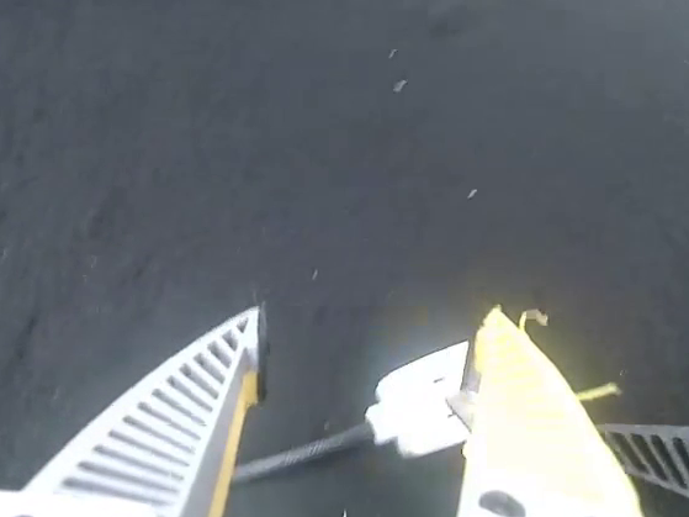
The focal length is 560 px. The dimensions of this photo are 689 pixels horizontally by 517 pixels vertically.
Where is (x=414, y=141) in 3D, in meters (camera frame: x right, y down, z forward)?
(0.034, -0.056, 0.271)

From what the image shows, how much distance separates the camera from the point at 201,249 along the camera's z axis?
22.5 centimetres

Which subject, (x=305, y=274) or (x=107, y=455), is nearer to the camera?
(x=107, y=455)

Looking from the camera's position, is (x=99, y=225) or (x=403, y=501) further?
(x=99, y=225)

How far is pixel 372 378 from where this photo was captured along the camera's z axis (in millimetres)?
215

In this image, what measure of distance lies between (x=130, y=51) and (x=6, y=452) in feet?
0.60

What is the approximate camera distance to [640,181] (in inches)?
11.21

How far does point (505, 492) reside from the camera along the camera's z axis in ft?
0.26

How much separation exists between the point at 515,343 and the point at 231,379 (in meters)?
0.06

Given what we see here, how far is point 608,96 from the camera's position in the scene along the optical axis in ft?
1.01

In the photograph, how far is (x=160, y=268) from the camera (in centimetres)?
21.8

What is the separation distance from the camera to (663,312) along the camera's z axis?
0.827 ft

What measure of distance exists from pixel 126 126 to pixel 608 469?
0.748ft

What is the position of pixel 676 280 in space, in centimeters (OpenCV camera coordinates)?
(14.8, 1.0, 26.1)

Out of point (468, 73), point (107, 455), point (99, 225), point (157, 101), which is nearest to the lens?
point (107, 455)

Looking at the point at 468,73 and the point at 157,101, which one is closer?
the point at 157,101

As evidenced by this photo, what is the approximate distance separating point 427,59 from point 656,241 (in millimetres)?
142

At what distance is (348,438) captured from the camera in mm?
203

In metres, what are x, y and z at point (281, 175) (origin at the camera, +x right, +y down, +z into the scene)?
(-0.028, -0.037, 0.248)

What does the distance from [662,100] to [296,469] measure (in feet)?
0.90

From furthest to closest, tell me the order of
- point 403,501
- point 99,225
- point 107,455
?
1. point 99,225
2. point 403,501
3. point 107,455

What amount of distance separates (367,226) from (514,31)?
0.527 ft

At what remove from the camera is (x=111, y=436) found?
3.34 inches
